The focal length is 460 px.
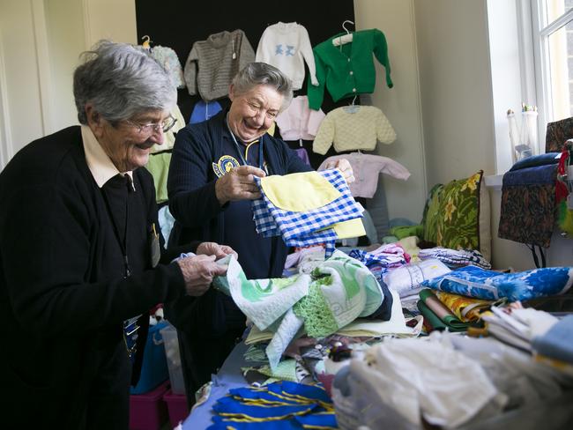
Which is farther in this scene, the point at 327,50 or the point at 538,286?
the point at 327,50

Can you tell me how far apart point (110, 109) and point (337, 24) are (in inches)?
124

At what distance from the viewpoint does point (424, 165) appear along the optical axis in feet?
13.0

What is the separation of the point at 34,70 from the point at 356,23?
2768mm

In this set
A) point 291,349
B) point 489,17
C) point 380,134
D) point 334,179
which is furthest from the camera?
point 380,134

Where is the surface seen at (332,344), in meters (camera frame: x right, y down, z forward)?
(0.12, 0.33, 1.17)

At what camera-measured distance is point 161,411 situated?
2.66 m

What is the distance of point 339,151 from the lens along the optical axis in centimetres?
374

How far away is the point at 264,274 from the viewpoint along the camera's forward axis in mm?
1646

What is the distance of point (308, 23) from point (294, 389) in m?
3.50

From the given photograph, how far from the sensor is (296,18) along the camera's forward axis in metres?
3.88

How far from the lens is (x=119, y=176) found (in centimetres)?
128

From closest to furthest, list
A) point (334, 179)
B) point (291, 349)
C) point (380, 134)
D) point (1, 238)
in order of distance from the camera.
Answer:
point (1, 238), point (291, 349), point (334, 179), point (380, 134)

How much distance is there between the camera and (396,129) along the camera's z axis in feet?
13.0

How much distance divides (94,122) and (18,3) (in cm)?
346

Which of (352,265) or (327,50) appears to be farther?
(327,50)

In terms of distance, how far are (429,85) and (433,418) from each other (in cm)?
344

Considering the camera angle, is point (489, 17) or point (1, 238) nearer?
point (1, 238)

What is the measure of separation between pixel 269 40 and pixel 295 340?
316 cm

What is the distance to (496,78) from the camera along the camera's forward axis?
7.71 feet

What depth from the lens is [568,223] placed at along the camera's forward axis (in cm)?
154

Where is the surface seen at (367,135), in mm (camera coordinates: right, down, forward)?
(646, -639, 3658)

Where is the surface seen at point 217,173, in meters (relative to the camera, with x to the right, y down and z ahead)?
(-0.25, -0.15, 1.64)
